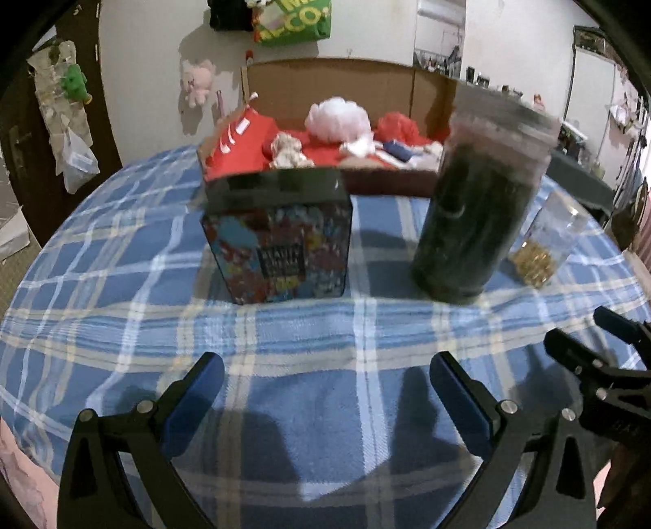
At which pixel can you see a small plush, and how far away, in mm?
[287,151], 218 mm

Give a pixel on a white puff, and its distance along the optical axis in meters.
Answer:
(338, 118), 0.269 meters

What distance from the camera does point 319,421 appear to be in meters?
0.101

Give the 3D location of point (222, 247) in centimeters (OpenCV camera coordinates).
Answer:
(-4.9, -1.6, 10.9)

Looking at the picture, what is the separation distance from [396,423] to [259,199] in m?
0.120

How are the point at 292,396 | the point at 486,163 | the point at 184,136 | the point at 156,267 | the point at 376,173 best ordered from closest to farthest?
the point at 486,163 < the point at 292,396 < the point at 156,267 < the point at 376,173 < the point at 184,136

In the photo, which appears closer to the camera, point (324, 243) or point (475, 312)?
point (324, 243)

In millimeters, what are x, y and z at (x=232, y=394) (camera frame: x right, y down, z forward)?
(-46, 55, 108)

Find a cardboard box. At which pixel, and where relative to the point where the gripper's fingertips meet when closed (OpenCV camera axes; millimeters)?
(326, 86), offset (0, -357, 186)

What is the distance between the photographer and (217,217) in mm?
97

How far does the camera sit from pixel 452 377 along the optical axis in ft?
0.272

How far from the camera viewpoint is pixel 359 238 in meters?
0.182

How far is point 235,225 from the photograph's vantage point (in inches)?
4.00

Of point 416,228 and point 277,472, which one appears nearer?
point 277,472

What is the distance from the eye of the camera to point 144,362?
0.112 meters

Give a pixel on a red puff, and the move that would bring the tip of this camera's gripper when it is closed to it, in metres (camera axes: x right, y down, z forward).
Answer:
[397,126], offset (0.106, -0.265, 0.176)

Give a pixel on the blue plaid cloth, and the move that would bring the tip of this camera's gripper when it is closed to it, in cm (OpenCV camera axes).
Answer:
(122, 309), offset (-14.4, -1.5, 0.3)

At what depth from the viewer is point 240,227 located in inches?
4.05

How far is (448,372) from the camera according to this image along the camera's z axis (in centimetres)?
8.7

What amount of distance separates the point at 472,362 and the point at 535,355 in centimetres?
5.6

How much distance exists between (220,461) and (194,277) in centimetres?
11.7

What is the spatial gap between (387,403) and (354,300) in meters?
0.062

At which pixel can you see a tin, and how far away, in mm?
[281, 240], 112 mm
